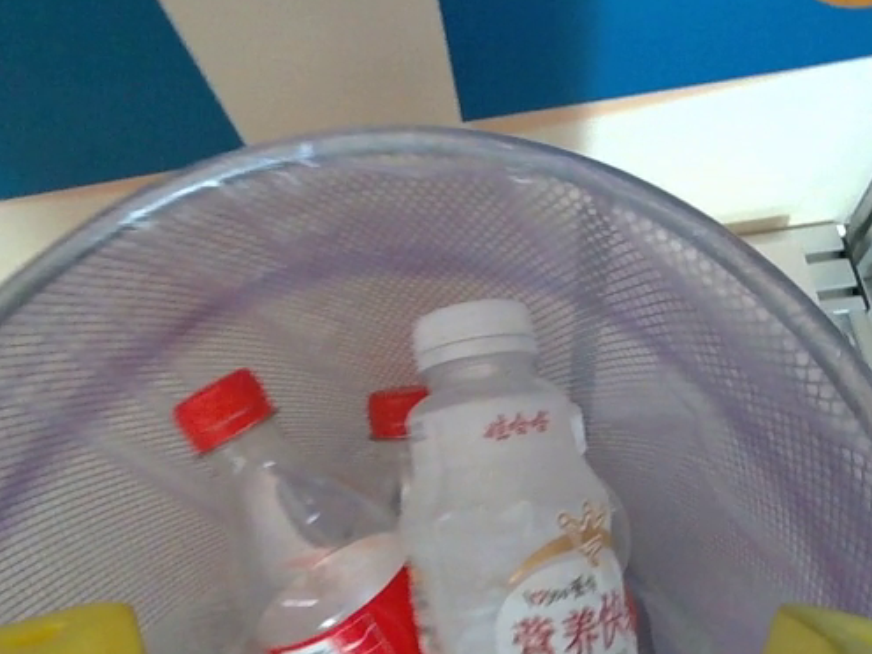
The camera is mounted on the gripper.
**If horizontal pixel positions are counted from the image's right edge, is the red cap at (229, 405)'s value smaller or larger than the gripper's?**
larger

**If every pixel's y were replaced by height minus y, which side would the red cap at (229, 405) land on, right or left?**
left

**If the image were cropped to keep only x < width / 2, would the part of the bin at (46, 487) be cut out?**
no

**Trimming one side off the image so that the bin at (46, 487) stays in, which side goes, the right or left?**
right

